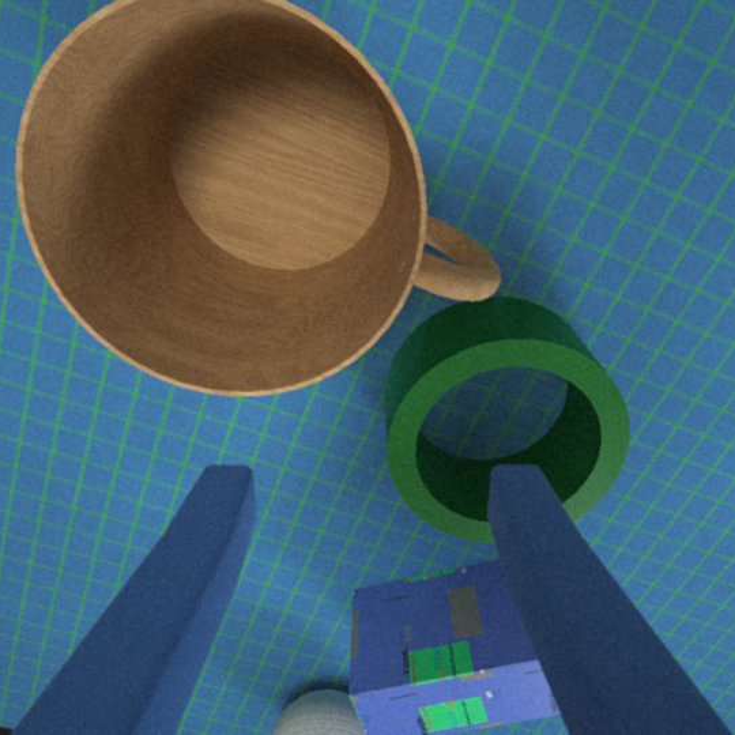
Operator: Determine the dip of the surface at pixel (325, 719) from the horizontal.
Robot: 88 degrees.
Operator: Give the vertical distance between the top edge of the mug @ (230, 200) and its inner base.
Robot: 0.10 meters.
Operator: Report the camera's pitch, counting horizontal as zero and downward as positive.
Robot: 64 degrees.
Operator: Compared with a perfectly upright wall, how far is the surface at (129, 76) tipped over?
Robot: 2 degrees.
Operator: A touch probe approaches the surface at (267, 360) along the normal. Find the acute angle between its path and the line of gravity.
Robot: 89 degrees.
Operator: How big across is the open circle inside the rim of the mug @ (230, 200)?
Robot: 0.10 meters.
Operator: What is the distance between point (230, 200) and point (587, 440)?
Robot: 0.18 meters.
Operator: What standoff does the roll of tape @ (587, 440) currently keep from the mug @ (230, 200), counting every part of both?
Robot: 0.03 meters.
